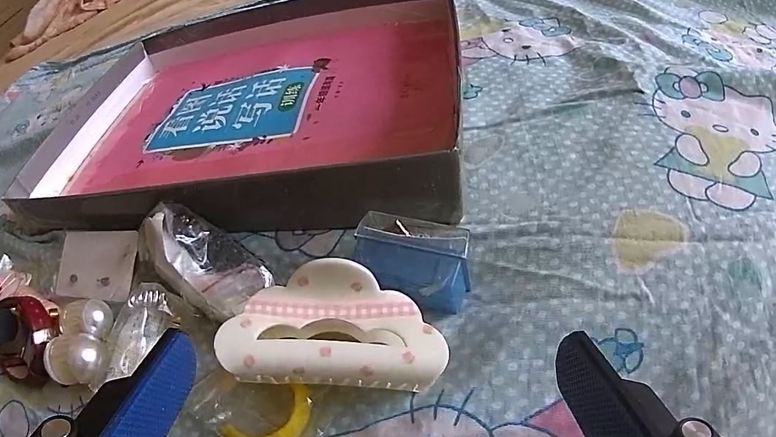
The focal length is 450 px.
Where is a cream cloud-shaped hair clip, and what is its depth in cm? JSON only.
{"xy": [328, 326], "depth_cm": 14.1}
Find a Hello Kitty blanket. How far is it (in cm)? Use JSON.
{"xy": [701, 178], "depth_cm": 17.4}
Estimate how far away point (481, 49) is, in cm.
29.8
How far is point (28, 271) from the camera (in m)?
0.234
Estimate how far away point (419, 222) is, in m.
0.172
